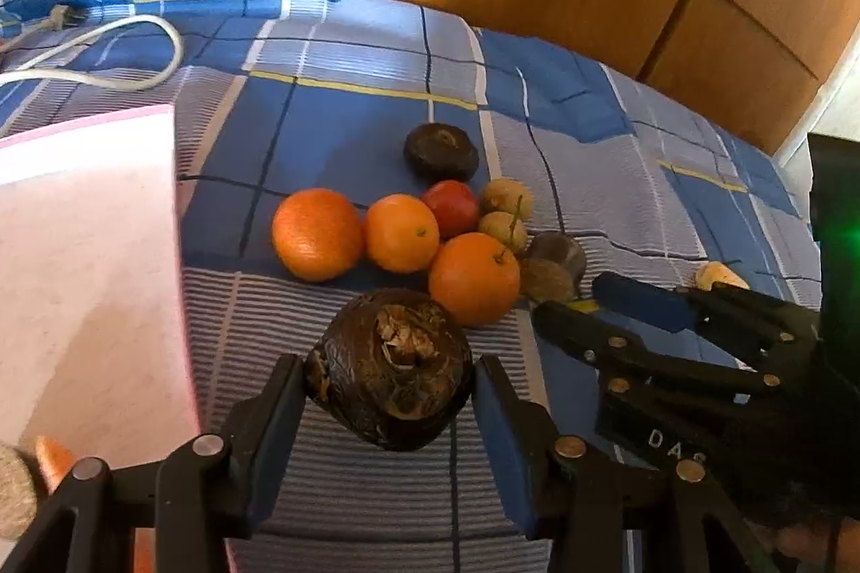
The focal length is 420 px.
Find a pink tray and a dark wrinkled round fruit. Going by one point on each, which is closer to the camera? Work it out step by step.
Pink tray: at (34, 270), depth ≈ 14.8 cm
Dark wrinkled round fruit: at (391, 367), depth ≈ 10.8 cm
Comparison: 10.8 < 14.8
Closer: dark wrinkled round fruit
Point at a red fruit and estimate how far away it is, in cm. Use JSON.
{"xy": [451, 208], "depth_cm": 20.5}
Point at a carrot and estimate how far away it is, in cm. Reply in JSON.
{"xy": [55, 462], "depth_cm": 9.0}
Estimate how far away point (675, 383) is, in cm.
11.0
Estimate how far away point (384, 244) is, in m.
0.173
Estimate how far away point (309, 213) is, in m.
0.166
